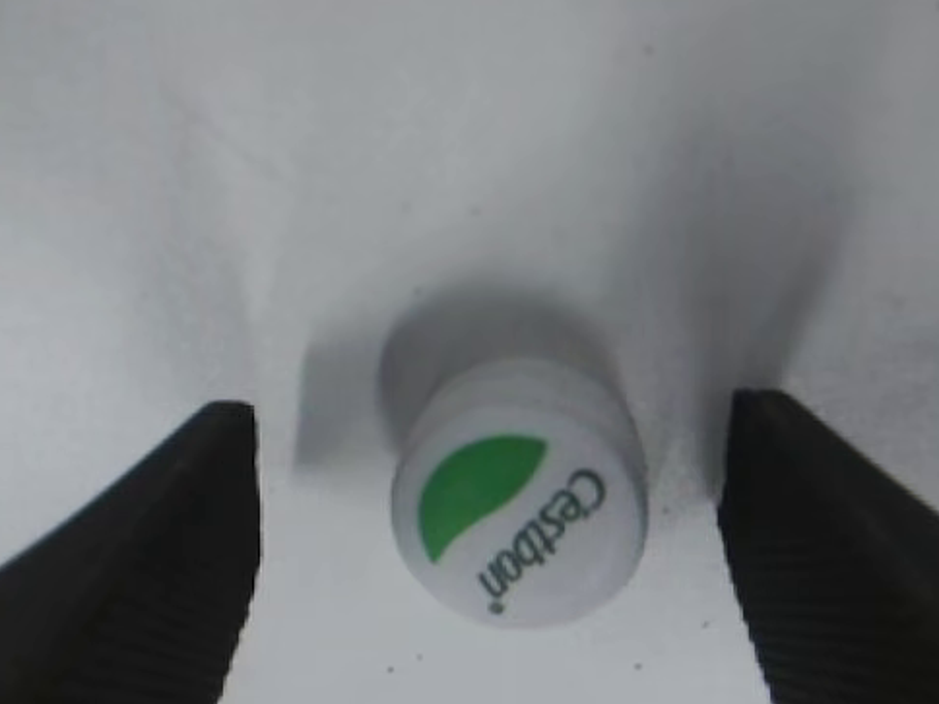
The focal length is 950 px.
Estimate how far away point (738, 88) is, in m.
0.101
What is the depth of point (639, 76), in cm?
10.2
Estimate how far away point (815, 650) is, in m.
0.095
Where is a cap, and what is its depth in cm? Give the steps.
Position in the image: (518, 520)
Opposite edges: (518, 355), (518, 627)
Apparent size = 627 - 355 = 272 px
Real size ≈ 3.2 cm
Distance = focal length * real size / apparent size = 950 * 3.2 / 272 = 11.2 cm
